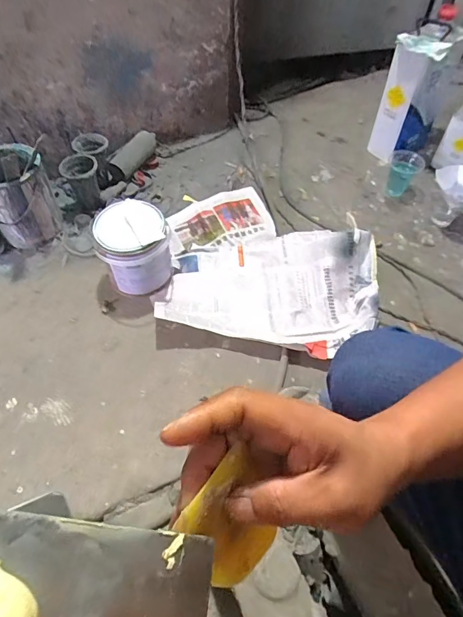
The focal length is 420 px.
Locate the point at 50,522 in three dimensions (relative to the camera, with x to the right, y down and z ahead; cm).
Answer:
(-8.3, 9.8, 18.6)

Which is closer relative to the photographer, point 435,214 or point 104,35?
point 104,35

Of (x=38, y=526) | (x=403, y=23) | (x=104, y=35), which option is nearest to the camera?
(x=38, y=526)

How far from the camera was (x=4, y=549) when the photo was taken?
17.4 centimetres

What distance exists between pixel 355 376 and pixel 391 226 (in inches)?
33.21

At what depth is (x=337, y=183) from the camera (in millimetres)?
1222

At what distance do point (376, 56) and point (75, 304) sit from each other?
1473 millimetres

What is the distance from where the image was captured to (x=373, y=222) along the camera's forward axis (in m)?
1.127

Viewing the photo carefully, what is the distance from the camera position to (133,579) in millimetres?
193

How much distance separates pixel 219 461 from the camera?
0.227 metres

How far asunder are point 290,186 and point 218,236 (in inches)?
11.51

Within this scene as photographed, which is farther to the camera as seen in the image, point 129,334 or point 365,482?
point 129,334

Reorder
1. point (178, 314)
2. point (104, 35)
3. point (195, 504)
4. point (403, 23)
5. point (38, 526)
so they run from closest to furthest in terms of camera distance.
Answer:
1. point (38, 526)
2. point (195, 504)
3. point (178, 314)
4. point (104, 35)
5. point (403, 23)

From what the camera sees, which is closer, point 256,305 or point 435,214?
point 256,305

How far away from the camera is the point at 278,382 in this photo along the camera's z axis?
0.866 metres

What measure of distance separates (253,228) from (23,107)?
66.7 centimetres

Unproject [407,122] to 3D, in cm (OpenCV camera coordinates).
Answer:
(46.7, -49.6, 116.3)

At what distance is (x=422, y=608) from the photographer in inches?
24.33

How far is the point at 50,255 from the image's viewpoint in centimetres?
106.1

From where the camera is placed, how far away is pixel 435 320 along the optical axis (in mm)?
962

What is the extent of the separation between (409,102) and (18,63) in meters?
1.005

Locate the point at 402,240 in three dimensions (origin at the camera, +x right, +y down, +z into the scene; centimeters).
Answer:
(43.3, -17.1, 110.0)

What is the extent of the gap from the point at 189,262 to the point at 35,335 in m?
0.395
